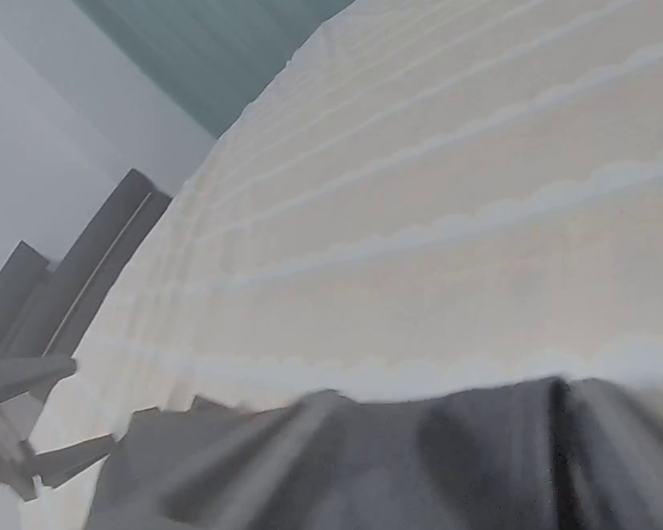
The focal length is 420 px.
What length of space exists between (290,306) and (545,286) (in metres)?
0.171

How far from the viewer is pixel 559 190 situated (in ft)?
0.513

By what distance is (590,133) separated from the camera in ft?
0.516

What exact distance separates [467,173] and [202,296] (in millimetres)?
289

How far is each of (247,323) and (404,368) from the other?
6.32 inches

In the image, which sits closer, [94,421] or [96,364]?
[94,421]

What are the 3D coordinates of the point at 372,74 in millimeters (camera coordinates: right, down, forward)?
(41, -222, 457)

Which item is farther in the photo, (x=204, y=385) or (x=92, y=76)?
(x=92, y=76)

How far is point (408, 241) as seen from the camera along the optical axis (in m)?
0.219

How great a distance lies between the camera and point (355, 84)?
0.474 m

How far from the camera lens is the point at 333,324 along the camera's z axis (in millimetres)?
229

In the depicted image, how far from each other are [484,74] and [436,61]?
0.308 ft

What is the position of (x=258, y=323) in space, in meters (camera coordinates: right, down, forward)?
(-0.050, 0.040, 0.295)

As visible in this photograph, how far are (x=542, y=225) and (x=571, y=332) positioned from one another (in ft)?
0.169

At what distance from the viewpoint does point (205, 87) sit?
211.5 cm

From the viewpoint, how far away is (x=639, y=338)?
10.3 cm

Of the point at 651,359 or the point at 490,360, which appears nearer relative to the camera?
the point at 651,359

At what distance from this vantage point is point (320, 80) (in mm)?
633

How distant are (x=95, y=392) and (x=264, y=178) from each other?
0.335m

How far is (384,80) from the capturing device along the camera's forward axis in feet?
1.347

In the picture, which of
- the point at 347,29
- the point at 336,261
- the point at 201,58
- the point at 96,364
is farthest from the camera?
the point at 201,58

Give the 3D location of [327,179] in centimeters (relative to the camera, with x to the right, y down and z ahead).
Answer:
(-0.5, -7.1, 35.4)

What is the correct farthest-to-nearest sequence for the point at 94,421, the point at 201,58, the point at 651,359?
the point at 201,58 → the point at 94,421 → the point at 651,359
